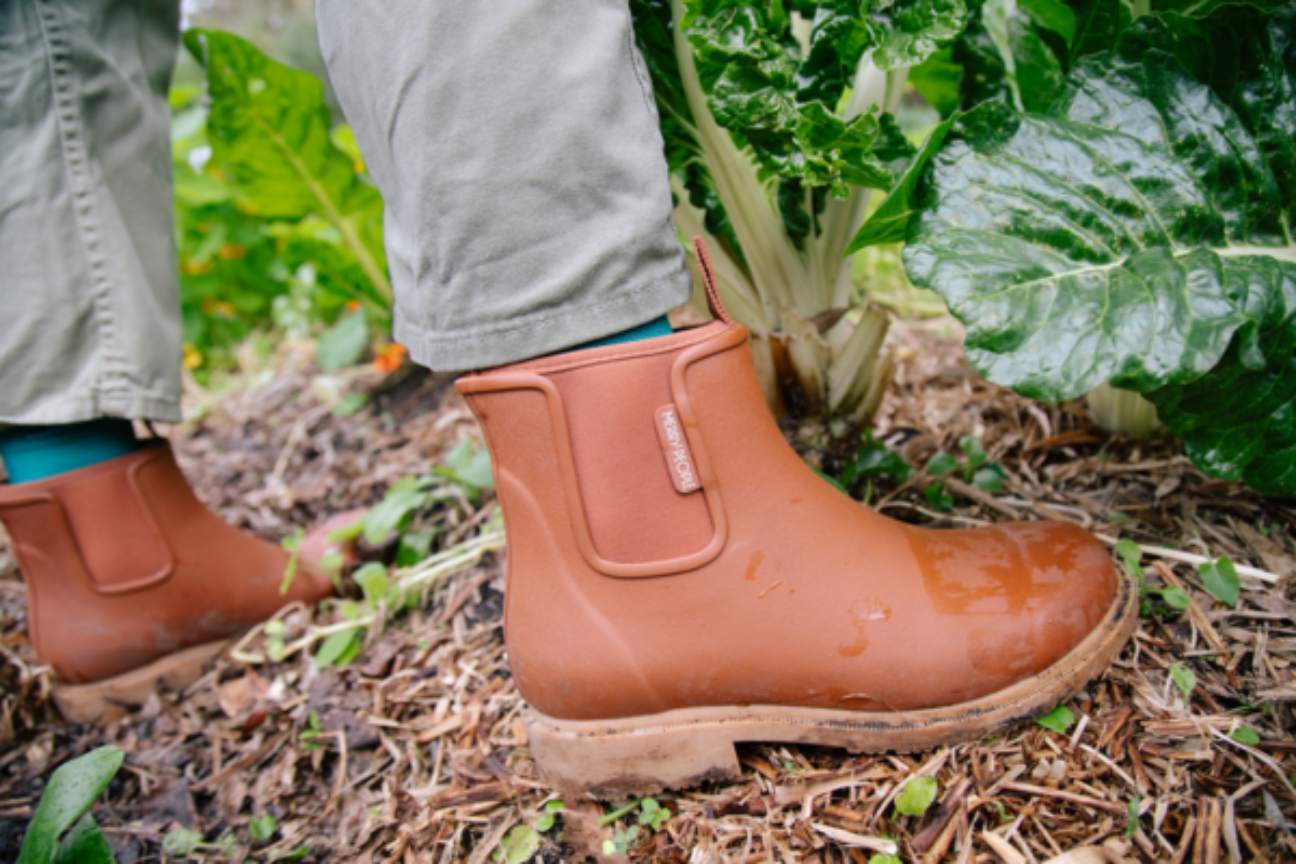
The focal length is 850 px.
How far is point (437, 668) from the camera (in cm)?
53.7
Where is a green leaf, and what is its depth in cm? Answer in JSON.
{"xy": [286, 147], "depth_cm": 82.3}
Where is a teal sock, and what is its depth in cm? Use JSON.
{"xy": [633, 333], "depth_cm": 38.9}
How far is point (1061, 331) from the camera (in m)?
0.35
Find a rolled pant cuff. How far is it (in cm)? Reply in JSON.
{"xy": [543, 329], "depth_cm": 36.7}
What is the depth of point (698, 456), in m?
0.38
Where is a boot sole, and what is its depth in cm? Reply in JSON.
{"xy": [871, 733], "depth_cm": 40.4}
